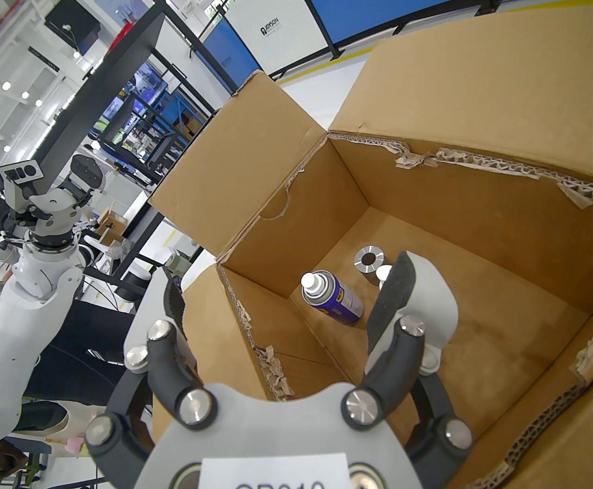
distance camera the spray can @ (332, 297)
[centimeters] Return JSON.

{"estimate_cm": 24.1}

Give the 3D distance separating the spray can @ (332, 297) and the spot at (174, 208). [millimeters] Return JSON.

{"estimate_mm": 230}

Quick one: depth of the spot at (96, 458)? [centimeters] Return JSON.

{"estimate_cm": 5.9}

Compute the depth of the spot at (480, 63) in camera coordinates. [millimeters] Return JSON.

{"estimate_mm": 165}

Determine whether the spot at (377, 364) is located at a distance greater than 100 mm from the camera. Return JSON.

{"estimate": false}

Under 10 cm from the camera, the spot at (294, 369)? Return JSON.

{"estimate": false}

